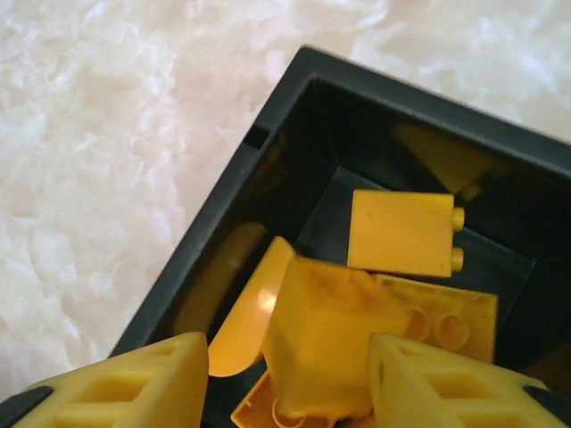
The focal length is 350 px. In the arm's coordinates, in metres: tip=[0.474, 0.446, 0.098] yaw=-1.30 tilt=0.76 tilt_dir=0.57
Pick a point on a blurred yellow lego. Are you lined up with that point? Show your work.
Blurred yellow lego: pixel (330, 331)
Going straight down, the gripper lands at: (306, 343)
Gap right in the picture ≈ 0.007 m
Gap up in the picture ≈ 0.004 m
Picture right, in the arm's axes = (cos(yaw), sin(yaw)) = (cos(-1.30), sin(-1.30)) = (0.267, -0.964)
Picture up, in the arm's axes = (-sin(yaw), cos(yaw)) = (0.964, 0.267)
Move = gap right × picture right + gap up × picture up = 0.007 × (0.267, -0.964) + 0.004 × (0.964, 0.267) = (0.006, -0.006) m
Goal = tip + move = (0.474, 0.446) + (0.006, -0.006) = (0.480, 0.440) m
Length of the move = √(0.006² + (-0.006)²) = 0.008 m
Lined up (within 0.02 m)? 0.008 < 0.02, so yes
